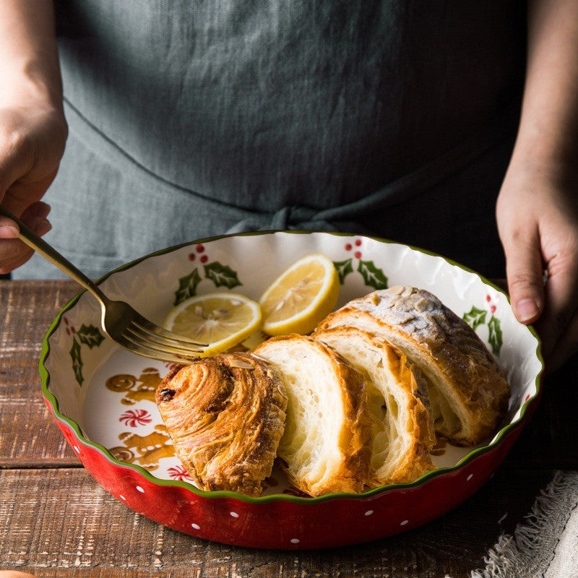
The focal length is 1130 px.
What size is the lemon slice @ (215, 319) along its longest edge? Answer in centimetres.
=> About 5.5 cm.
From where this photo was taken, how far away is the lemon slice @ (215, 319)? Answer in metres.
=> Its depth is about 0.643 m.
